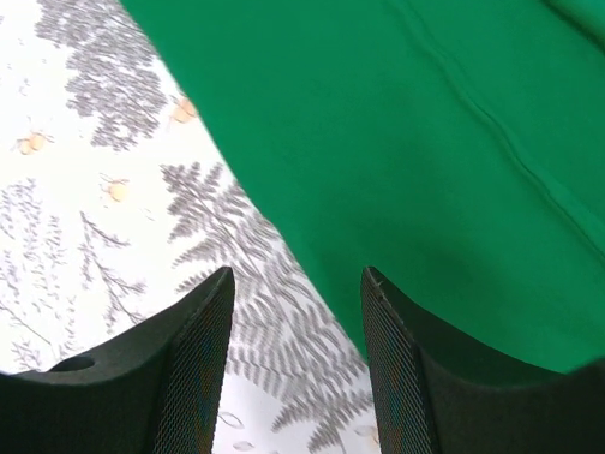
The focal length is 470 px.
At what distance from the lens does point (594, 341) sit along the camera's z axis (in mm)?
189

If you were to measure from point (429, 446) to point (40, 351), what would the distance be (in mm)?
245

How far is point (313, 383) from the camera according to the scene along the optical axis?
21.7 cm

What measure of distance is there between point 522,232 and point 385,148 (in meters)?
0.068

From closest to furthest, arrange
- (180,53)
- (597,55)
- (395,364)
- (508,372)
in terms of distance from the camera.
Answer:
(508,372), (395,364), (597,55), (180,53)

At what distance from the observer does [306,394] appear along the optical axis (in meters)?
0.218

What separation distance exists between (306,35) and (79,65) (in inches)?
5.08

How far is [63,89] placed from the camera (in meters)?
0.258

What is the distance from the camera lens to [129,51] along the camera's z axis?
0.249 m

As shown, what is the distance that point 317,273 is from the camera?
216 millimetres

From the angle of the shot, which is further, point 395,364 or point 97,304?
point 97,304

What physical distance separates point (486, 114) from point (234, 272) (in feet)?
0.443

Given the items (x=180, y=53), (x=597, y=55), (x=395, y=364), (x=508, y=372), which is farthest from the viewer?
(x=180, y=53)

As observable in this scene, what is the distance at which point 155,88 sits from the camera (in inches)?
9.61

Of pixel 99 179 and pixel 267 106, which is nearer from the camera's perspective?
pixel 267 106

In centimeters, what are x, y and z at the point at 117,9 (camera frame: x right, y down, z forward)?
(-10.1, -11.9, 25.2)

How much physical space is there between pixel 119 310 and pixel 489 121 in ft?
0.655

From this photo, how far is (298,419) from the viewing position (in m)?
0.218

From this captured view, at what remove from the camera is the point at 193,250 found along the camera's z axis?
0.768ft

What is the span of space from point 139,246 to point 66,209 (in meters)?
0.050

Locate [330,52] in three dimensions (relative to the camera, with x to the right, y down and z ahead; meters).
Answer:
(0.013, -0.082, 0.220)

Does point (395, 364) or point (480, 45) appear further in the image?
point (480, 45)

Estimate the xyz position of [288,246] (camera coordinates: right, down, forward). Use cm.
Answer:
(-0.6, 0.9, 22.0)
